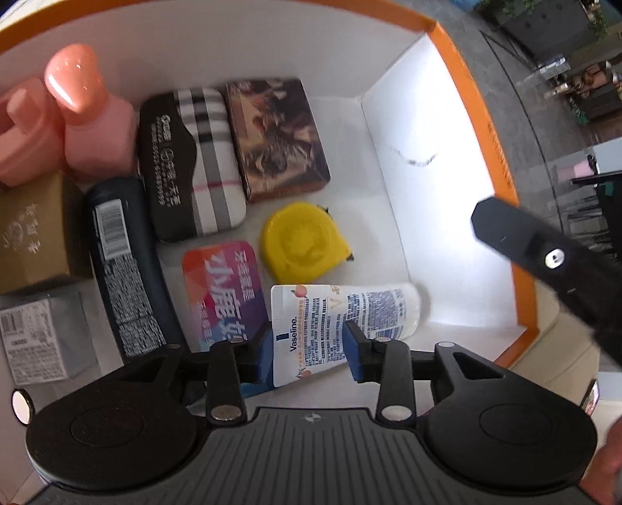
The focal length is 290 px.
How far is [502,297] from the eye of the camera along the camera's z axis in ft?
0.50

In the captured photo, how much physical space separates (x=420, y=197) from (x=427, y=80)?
8.7 cm

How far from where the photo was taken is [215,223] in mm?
152

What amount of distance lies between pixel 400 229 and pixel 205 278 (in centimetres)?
15.3

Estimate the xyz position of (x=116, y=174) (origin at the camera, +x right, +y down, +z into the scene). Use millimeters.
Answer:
(-107, -46, 128)

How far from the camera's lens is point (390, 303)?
18.7 centimetres

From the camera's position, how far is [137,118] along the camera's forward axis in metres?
0.14

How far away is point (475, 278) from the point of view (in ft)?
0.56

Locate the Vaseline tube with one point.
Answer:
(338, 322)

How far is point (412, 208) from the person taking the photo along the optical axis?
21.1 cm

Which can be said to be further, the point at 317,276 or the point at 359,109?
the point at 359,109

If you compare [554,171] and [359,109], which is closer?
[359,109]

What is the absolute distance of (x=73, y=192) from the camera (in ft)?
0.38

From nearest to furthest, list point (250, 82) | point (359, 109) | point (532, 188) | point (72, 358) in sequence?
point (72, 358) → point (250, 82) → point (359, 109) → point (532, 188)

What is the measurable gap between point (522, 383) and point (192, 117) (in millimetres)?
199

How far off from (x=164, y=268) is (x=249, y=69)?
0.14 metres

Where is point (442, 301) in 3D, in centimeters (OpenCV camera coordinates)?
(9.7, 3.2, 20.1)

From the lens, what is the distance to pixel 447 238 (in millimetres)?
186
